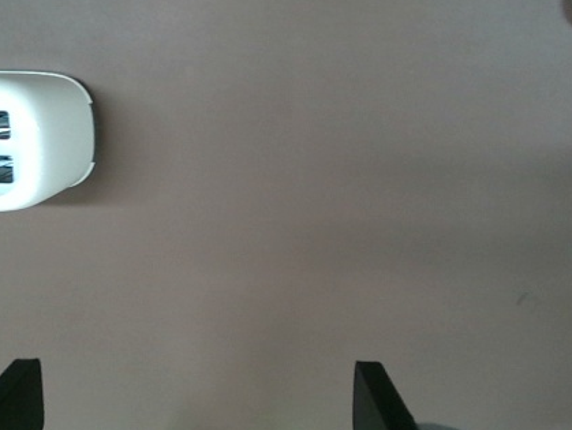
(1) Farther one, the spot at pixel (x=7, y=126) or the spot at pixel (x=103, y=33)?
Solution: The spot at pixel (x=103, y=33).
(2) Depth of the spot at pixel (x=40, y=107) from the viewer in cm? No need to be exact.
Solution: 47 cm.
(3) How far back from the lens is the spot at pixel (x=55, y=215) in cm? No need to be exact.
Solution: 64 cm.
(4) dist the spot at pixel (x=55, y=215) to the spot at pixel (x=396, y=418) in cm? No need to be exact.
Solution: 61 cm.
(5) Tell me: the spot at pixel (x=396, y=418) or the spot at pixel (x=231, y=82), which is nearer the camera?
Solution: The spot at pixel (x=396, y=418).
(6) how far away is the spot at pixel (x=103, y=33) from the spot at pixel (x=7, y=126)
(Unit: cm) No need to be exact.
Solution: 18 cm.
